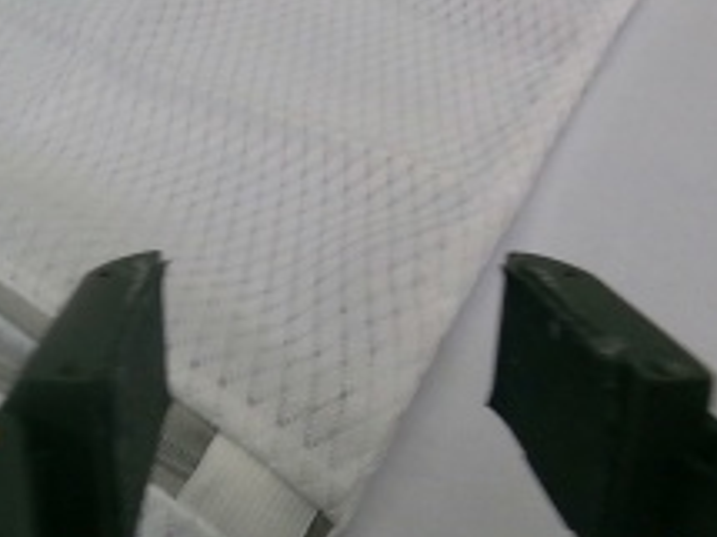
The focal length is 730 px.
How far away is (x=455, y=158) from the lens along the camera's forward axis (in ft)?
0.682

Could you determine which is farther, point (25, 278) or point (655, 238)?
point (655, 238)

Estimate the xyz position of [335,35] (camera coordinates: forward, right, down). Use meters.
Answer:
(0.248, -0.009, -0.079)

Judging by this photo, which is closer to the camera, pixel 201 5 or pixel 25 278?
pixel 25 278

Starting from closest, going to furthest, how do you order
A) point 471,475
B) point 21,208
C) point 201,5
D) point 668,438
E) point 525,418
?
point 668,438
point 525,418
point 471,475
point 21,208
point 201,5

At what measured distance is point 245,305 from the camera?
0.557 ft

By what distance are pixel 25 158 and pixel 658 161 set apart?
0.593 ft

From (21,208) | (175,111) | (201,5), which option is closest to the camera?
(21,208)

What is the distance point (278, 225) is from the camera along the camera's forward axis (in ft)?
0.617

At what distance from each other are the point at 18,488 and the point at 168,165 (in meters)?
0.153

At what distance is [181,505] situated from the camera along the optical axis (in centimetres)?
13.8

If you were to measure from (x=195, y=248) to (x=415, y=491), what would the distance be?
8.0 centimetres

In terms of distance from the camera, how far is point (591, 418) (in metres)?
0.080

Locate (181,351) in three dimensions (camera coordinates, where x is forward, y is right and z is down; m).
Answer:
(0.161, -0.040, 0.019)

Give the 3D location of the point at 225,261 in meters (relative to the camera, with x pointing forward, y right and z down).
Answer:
(0.179, -0.033, -0.002)

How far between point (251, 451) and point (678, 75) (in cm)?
18.7

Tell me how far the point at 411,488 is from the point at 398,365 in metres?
0.028

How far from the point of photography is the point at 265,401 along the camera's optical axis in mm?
153

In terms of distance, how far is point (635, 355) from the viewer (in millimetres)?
77

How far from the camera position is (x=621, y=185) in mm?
209

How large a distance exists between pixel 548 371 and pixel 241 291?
0.098 metres

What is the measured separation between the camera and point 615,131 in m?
0.225

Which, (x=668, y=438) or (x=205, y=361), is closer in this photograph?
(x=668, y=438)
